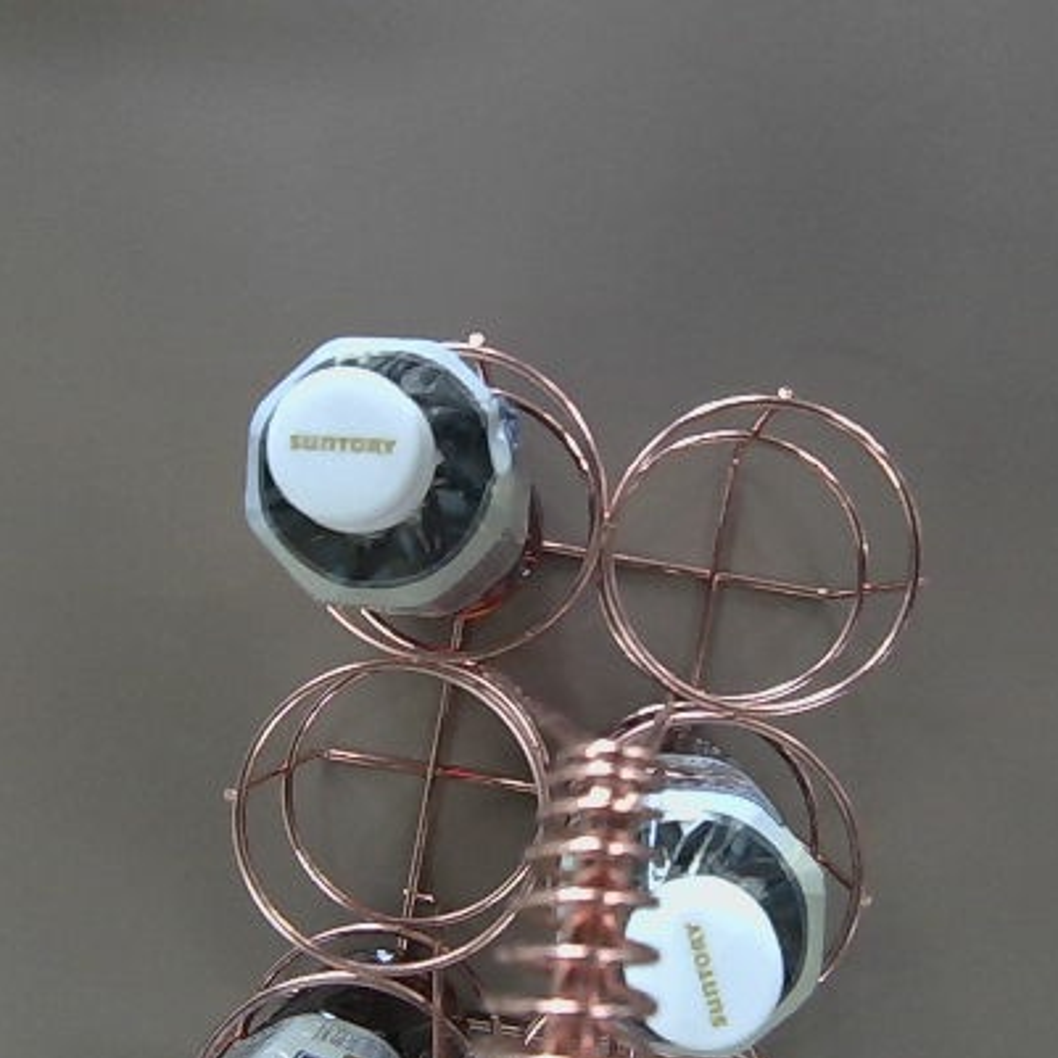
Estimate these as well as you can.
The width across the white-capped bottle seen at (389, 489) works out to 0.07 m.
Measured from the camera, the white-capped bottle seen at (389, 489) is 0.29 m away.
